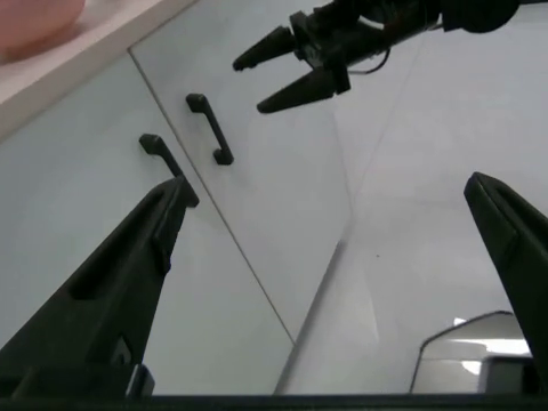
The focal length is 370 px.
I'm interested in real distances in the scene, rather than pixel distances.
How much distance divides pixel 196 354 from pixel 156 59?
1.277ft

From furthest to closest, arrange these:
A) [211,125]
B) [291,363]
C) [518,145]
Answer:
[518,145] > [291,363] > [211,125]

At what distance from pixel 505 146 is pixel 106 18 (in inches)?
49.36

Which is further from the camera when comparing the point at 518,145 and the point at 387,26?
the point at 518,145

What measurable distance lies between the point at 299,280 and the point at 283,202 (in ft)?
0.642

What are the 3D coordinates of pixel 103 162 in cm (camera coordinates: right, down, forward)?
(-16.9, -4.3, 38.4)

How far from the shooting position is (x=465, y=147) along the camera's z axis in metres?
1.248

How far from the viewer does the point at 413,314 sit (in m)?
0.894

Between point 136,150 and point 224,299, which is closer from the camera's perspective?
point 136,150

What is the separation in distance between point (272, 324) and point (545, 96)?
138.7 centimetres

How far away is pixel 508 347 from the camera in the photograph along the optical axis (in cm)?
56.9

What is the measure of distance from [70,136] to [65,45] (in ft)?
0.315

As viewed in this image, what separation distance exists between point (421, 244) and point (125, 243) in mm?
1030

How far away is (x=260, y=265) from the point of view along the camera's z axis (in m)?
0.657

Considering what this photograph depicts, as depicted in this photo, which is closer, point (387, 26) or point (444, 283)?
point (387, 26)

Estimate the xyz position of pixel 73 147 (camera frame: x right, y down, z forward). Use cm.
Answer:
(-18.3, -5.3, 35.6)

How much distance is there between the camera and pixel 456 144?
1.270m

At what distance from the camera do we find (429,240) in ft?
3.370

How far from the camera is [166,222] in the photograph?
11.3 centimetres

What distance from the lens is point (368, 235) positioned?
3.546ft

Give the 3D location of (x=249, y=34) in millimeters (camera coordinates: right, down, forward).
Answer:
(-37, -257, 567)

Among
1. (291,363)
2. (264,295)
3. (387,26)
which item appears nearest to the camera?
(387,26)

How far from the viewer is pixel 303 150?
29.50 inches
